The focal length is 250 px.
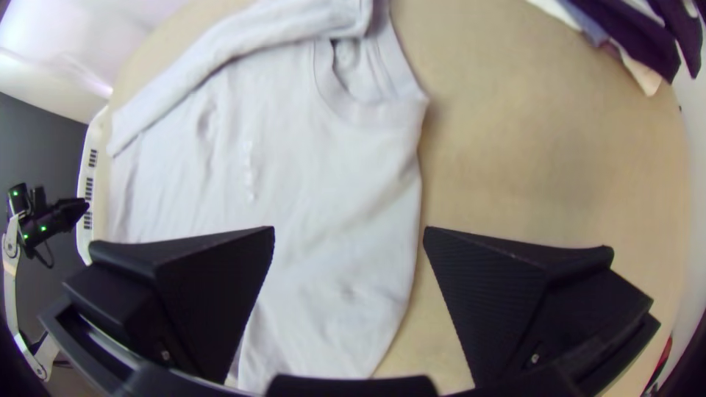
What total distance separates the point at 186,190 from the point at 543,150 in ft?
1.168

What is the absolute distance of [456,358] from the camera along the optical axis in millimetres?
139

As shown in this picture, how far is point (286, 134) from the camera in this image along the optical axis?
215 mm

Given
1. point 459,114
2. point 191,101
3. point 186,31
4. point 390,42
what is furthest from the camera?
point 186,31

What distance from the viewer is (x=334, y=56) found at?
0.701 feet

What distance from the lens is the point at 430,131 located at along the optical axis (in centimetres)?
17.7

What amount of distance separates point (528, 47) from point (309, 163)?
8.42 inches

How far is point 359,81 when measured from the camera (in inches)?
7.91

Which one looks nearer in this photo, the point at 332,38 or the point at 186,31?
the point at 332,38

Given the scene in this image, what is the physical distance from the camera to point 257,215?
0.213m

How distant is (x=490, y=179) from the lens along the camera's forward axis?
15.7cm

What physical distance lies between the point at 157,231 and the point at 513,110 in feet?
1.420

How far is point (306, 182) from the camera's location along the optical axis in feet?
0.661

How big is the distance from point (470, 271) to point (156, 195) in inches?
15.01

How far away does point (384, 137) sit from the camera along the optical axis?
0.187 meters

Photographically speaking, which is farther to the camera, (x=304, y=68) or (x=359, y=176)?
(x=304, y=68)

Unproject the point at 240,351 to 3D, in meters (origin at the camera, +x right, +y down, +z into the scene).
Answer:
(-0.121, 0.196, 0.197)

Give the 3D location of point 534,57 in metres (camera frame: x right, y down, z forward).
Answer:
(0.150, -0.092, 0.155)

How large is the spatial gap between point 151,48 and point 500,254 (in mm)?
691

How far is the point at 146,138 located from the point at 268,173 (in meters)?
0.294

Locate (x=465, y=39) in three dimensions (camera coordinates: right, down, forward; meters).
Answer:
(0.094, -0.109, 0.177)

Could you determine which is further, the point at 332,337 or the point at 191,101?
the point at 191,101

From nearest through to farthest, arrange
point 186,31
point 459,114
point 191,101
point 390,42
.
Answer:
point 459,114 → point 390,42 → point 191,101 → point 186,31
